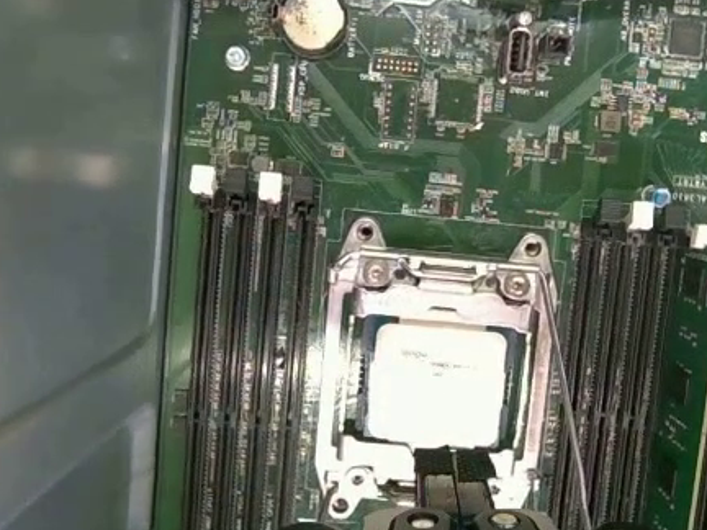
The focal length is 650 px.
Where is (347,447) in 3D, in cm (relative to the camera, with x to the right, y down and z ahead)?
(-0.1, 6.1, 22.1)

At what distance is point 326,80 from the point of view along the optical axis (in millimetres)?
212

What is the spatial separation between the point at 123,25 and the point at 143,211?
0.056 m

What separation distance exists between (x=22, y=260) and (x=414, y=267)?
11.5 centimetres

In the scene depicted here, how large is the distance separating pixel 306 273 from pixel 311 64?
0.069 m

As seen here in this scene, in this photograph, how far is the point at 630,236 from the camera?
0.663 feet

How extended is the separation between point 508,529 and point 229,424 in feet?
0.438

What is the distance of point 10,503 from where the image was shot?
0.150 metres

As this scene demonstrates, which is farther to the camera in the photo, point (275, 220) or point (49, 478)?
point (275, 220)

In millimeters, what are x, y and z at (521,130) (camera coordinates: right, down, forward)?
(56, -45, 211)

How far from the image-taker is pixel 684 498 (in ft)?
0.636

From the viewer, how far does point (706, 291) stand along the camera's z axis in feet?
0.617

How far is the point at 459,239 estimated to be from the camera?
0.216m

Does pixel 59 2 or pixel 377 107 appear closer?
pixel 59 2

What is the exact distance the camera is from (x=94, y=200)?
168 mm

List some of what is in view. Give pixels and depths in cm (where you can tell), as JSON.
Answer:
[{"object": "thin wire lever", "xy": [565, 401]}, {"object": "cpu", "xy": [437, 383], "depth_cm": 21.5}]

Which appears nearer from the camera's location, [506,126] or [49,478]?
[49,478]

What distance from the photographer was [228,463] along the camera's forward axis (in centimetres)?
22.9
